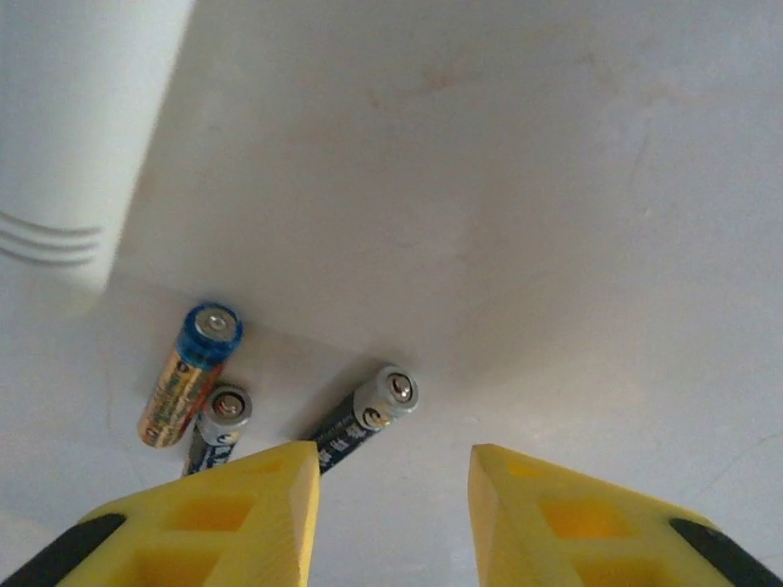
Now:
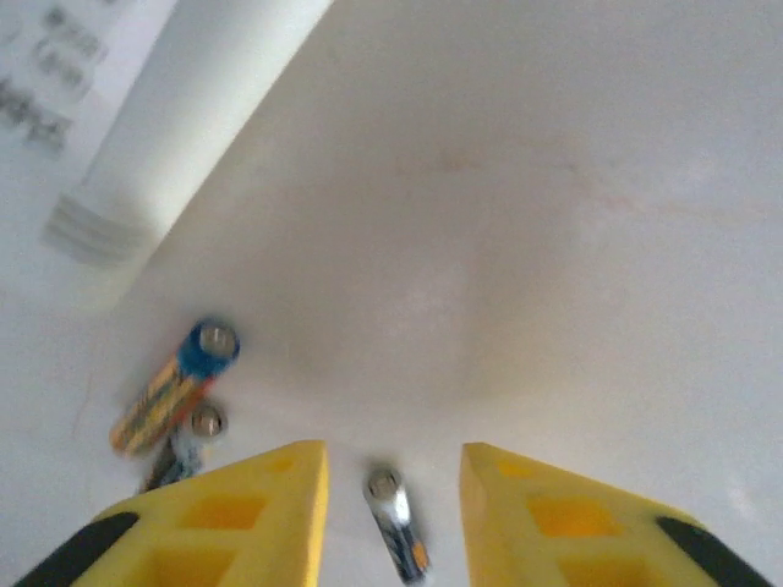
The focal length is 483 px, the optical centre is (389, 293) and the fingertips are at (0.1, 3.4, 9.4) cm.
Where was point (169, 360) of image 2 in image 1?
[172, 350]
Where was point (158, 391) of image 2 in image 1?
[169, 383]
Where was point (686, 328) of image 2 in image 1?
[754, 238]
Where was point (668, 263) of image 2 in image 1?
[727, 162]
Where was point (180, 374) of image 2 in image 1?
[184, 364]
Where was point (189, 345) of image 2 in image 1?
[185, 334]
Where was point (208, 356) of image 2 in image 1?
[208, 342]
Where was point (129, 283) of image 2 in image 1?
[100, 282]
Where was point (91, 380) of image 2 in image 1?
[107, 377]
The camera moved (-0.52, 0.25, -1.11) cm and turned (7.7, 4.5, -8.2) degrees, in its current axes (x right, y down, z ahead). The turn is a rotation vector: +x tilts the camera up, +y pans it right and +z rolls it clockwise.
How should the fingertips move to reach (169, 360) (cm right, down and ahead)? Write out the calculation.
Same point in image 1: (172, 350)
Lens distortion: small
Without the rotation = (172, 350) rotated by (-7.7, -4.5, 8.2) degrees = (108, 384)
Shift in x = 108 - 169 = -61 px
Pixels from centre = 108 - 389 = -281 px
Depth = (focal length * move right - pixels from centre * move ahead) / shift = (483 * (-0.52) - (-281) * (-1.11)) / (-61) = (-251.16 - 311.91) / (-61) = -563.07 / (-61) = 9.2 cm
Right of the camera = (x - centre x) * depth / focal length = (169 - 389) * 9.2 / 483 = -4.2 cm
Down from the camera = (y - centre y) * depth / focal length = (360 - 293) * 9.2 / 483 = 1.3 cm
From the fingertips = (right, down, depth) - fingertips = (-4.2, 1.3, 9.2) - (0.1, 3.4, 9.4) = (-4.3, -2.1, -0.2) cm
Between the fingers? no
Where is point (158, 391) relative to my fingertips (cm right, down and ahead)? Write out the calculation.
Same point in image 1: (169, 383)
Lens distortion: small
Without the rotation = (169, 383) rotated by (-7.7, -4.5, 8.2) degrees = (97, 419)
Shift in x = 97 - 158 = -61 px
Pixels from centre = 97 - 389 = -292 px
Depth = (focal length * move right - pixels from centre * move ahead) / shift = (483 * (-0.52) - (-292) * (-1.11)) / (-61) = (-251.16 - 324.12) / (-61) = -575.28 / (-61) = 9.4 cm
Right of the camera = (x - centre x) * depth / focal length = (158 - 389) * 9.4 / 483 = -4.5 cm
Down from the camera = (y - centre y) * depth / focal length = (391 - 293) * 9.4 / 483 = 1.9 cm
From the fingertips = (right, down, depth) - fingertips = (-4.5, 1.9, 9.4) - (0.1, 3.4, 9.4) = (-4.6, -1.5, 0.0) cm
Between the fingers? maybe
